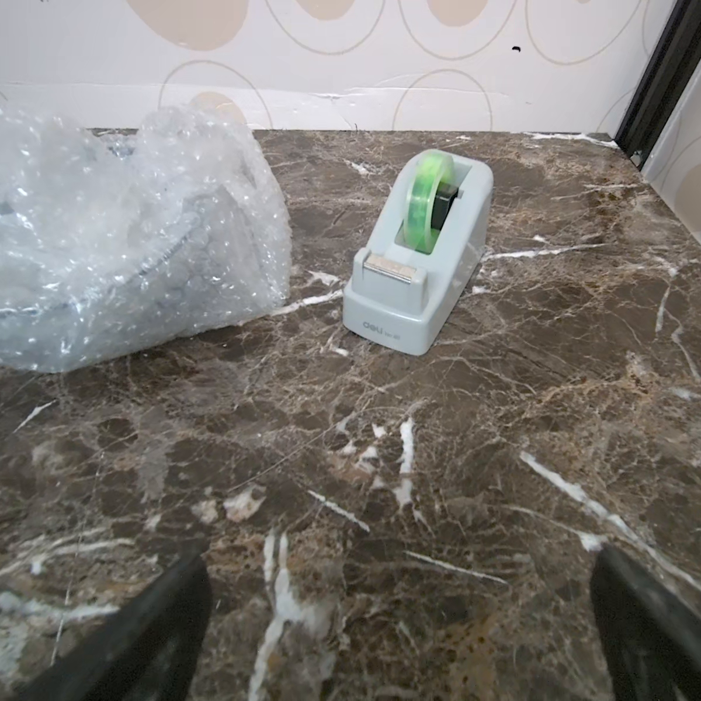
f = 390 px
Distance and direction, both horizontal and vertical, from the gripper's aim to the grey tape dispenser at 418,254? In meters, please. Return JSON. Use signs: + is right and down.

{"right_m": 0.008, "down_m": -0.035}

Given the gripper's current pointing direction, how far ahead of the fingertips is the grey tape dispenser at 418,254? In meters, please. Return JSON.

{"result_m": 0.148}

